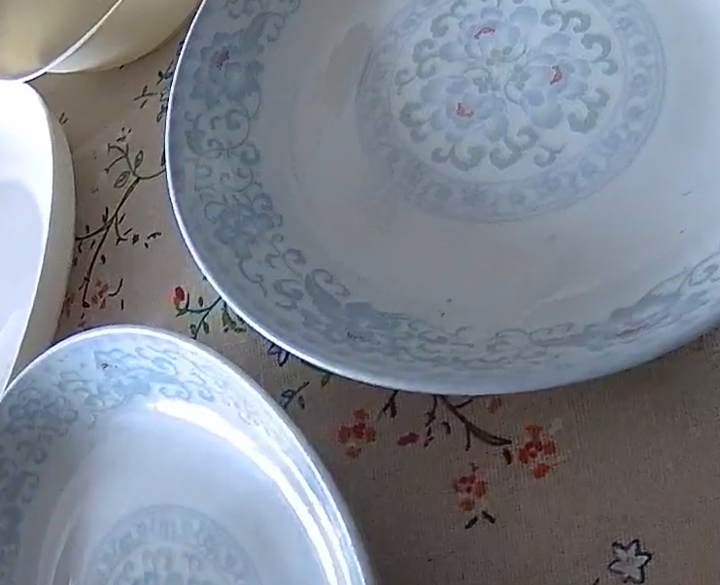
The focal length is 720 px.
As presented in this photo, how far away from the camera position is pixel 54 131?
0.231 m

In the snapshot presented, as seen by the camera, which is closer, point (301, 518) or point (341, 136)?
point (301, 518)

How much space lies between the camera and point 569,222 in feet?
0.518

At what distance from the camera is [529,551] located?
0.480ft

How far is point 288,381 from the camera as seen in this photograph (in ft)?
0.616

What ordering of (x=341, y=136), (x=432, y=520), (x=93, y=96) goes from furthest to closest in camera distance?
(x=93, y=96), (x=341, y=136), (x=432, y=520)

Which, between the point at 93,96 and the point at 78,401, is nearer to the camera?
the point at 78,401

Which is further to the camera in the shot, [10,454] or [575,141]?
[10,454]

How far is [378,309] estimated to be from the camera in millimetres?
165

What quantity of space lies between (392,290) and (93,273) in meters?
0.121

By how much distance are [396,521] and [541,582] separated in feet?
0.124

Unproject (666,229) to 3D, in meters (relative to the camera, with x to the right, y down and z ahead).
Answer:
(0.066, -0.016, 0.147)

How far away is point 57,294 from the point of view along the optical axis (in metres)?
0.222

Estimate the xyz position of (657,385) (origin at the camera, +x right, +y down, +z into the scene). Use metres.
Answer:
(0.063, 0.017, 0.144)

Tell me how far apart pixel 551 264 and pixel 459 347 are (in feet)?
0.093

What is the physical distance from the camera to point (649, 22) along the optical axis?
0.527 ft

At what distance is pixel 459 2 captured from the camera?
0.618 ft

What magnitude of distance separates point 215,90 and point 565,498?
0.470ft

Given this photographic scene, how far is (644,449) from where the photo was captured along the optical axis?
0.141m

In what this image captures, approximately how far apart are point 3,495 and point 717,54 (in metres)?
0.243

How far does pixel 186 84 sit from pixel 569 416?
0.444ft

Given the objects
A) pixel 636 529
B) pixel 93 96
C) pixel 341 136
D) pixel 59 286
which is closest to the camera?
pixel 636 529

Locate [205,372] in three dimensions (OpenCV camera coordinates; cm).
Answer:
(-3.6, 1.8, 16.7)
